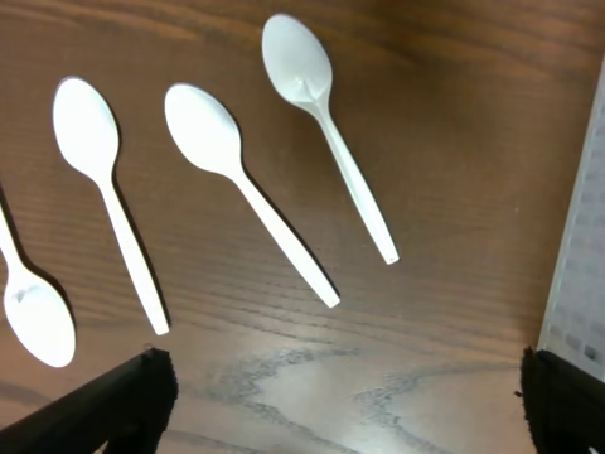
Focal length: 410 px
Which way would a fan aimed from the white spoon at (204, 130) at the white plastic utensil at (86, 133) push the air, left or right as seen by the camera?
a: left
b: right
a
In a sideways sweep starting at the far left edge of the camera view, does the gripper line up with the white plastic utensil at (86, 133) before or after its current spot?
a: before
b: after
a
